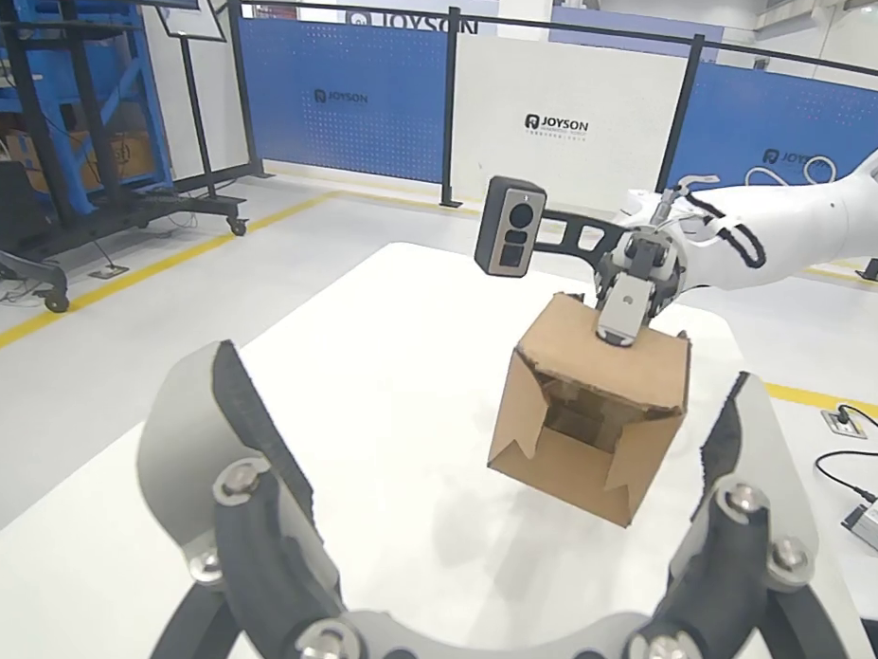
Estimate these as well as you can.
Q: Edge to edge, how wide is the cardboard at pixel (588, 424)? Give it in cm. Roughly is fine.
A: 8
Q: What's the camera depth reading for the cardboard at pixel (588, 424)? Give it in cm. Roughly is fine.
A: 24
